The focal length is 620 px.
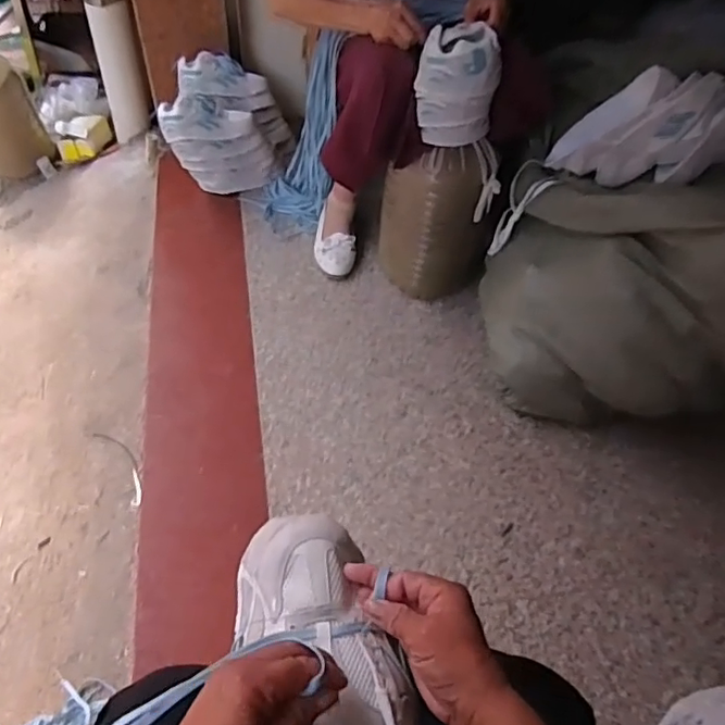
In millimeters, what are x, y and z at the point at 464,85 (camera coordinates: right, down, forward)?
(160, -443, 1055)

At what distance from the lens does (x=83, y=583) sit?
36.41 inches

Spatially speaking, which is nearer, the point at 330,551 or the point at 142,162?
the point at 330,551

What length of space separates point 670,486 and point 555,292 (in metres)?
0.384

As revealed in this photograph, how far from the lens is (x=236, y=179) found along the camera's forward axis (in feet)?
4.973

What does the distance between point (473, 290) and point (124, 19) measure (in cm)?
107.4

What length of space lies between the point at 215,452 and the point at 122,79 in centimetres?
113.1

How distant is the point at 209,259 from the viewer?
1405 mm

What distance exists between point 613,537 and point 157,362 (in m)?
0.883

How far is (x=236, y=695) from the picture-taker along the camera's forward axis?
1.100ft

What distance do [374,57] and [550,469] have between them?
2.553 feet

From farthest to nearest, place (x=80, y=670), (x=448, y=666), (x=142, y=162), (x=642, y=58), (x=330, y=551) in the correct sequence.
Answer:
(x=142, y=162)
(x=642, y=58)
(x=80, y=670)
(x=330, y=551)
(x=448, y=666)

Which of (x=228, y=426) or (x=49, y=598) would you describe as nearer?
(x=49, y=598)

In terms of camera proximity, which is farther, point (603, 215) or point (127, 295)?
point (127, 295)

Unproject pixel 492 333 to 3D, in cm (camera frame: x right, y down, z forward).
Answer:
(23.8, -5.0, 117.5)

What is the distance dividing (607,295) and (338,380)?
0.485 meters

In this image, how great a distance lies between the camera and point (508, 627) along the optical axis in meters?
0.897

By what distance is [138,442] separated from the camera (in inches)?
42.75

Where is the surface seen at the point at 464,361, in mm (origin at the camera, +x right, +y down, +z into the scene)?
(199, 2, 1245)

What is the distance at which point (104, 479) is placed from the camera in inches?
41.23

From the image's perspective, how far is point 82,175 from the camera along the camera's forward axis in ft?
5.540

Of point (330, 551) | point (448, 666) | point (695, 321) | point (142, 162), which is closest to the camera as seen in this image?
point (448, 666)

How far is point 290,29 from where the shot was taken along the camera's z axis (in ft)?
5.038
